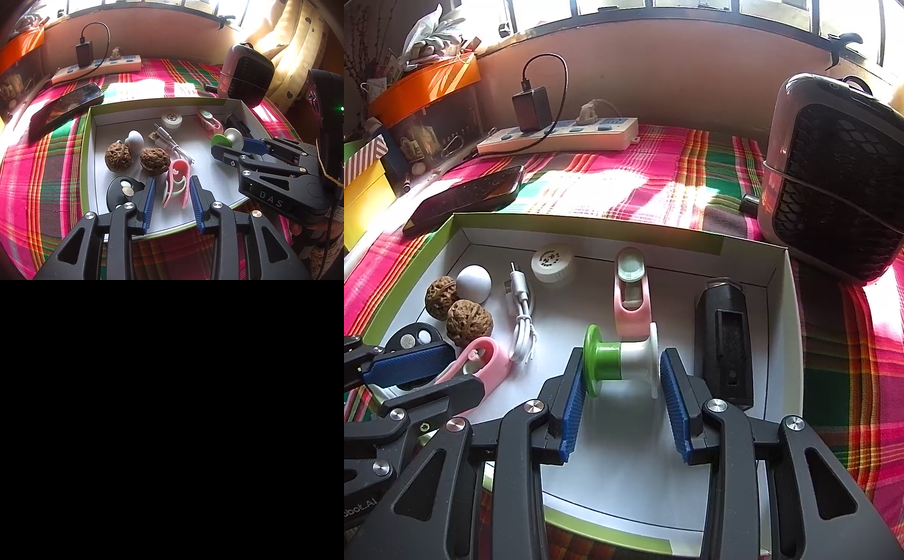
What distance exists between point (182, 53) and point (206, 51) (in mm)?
105

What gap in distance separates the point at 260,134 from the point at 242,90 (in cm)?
10.3

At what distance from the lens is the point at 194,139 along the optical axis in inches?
6.92

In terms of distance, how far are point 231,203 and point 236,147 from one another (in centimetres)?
6.7

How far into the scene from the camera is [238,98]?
238 millimetres

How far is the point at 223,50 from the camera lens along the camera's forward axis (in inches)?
16.65

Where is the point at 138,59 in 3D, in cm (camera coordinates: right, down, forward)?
(-8.6, -22.7, 28.4)

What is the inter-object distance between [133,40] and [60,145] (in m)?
0.413

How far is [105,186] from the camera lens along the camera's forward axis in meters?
0.119

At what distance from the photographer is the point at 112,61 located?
263 millimetres

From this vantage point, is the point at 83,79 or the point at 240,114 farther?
the point at 83,79

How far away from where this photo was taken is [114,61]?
26.2 centimetres

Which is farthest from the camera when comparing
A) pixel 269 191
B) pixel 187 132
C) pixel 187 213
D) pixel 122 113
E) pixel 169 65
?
pixel 169 65

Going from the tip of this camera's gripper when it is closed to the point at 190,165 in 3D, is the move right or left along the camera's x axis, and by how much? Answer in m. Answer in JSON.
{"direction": "right", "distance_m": 0.022}

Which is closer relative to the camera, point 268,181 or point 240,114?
point 268,181

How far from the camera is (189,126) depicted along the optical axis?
0.188m

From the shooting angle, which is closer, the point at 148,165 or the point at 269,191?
the point at 269,191

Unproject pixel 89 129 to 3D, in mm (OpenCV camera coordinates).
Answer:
(-93, -18, 129)

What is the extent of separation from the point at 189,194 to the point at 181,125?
0.097 meters

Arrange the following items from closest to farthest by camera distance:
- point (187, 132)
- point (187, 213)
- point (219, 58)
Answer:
point (187, 213)
point (187, 132)
point (219, 58)

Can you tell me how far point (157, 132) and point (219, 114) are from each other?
122 mm

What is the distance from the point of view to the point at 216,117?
0.692 ft

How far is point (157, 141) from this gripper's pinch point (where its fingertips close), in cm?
5.1

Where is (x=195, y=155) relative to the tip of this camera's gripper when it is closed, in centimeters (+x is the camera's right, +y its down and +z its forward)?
(2.8, -2.4, 3.1)

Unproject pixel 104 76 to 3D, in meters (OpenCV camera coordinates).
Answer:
(-0.163, -0.168, 0.256)

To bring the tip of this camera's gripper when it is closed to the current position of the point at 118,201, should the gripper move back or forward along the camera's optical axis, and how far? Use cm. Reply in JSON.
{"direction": "back", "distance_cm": 3.2}

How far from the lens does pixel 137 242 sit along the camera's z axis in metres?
0.094
